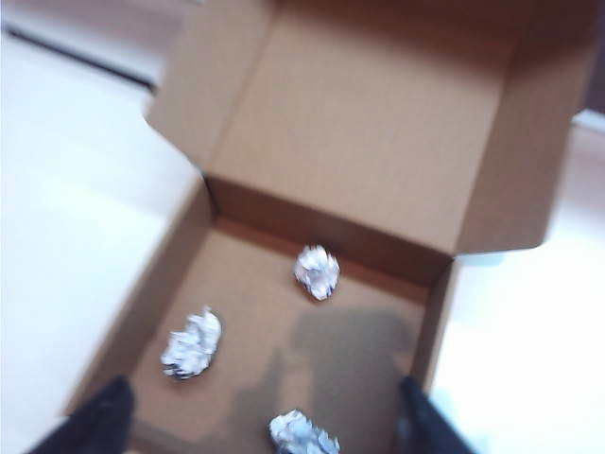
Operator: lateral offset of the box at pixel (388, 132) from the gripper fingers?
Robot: Right: 0.067 m
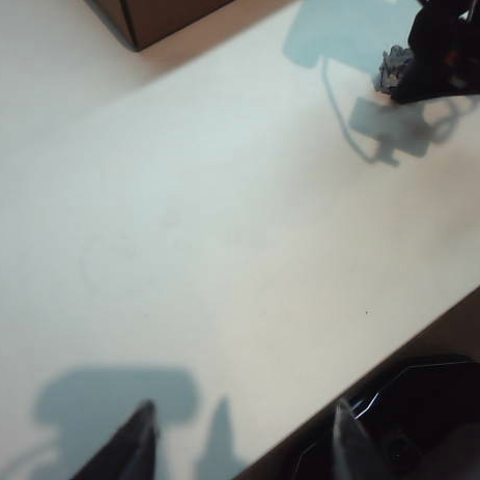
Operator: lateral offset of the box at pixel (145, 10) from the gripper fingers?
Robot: Left: 0.096 m
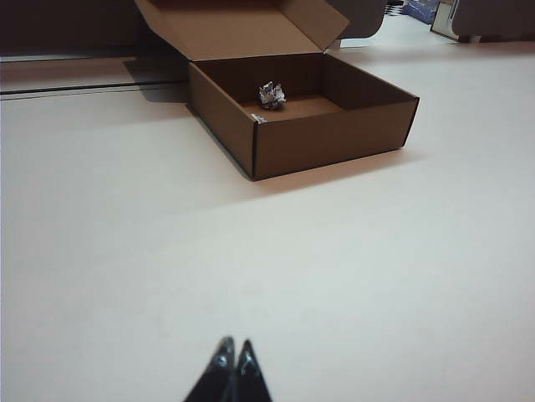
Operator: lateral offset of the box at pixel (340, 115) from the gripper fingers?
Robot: Right: 0.073 m
